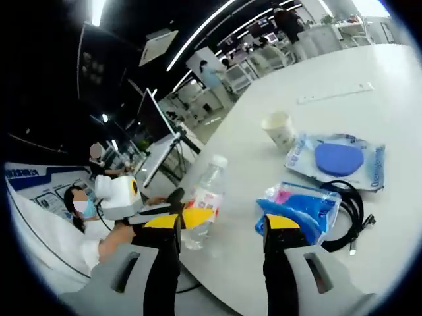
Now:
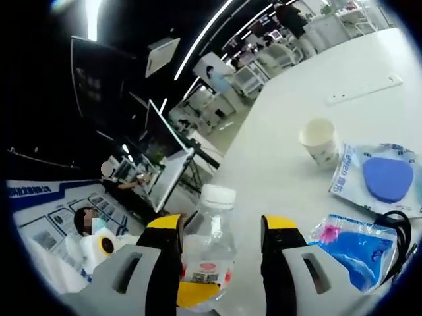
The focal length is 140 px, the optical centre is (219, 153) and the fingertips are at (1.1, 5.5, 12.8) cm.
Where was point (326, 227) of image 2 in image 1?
[279, 191]
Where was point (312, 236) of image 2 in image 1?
[266, 195]
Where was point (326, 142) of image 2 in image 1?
[279, 127]
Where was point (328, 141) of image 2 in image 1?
[281, 126]
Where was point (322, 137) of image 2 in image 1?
[279, 125]
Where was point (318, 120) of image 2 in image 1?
[279, 112]
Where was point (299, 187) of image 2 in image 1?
[262, 165]
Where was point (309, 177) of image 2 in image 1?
[271, 157]
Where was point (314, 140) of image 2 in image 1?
[274, 126]
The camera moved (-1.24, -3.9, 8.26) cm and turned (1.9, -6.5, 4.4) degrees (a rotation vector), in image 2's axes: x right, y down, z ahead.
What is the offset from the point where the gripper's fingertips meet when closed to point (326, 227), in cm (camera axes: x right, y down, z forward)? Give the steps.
In image 1: (279, 191)
Lens distortion: too large to triangulate
Estimated depth ≈ 13.5 cm
Right of the camera ≈ 15.6 cm
Down from the camera ≈ 10.7 cm
From the fingertips = (right, down, depth) - fingertips = (15.6, 10.7, 13.5) - (1.1, 5.5, 12.8) = (14.5, 5.2, 0.7) cm
Would the fingertips close on that exact spot? no
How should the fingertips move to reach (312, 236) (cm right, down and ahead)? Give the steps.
In image 1: (266, 195)
Lens distortion: too large to triangulate
Estimated depth ≈ 13.3 cm
Right of the camera ≈ 12.8 cm
Down from the camera ≈ 11.3 cm
From the fingertips = (right, down, depth) - fingertips = (12.8, 11.3, 13.3) - (1.1, 5.5, 12.8) = (11.7, 5.8, 0.5) cm
Would the fingertips close on that exact spot? no
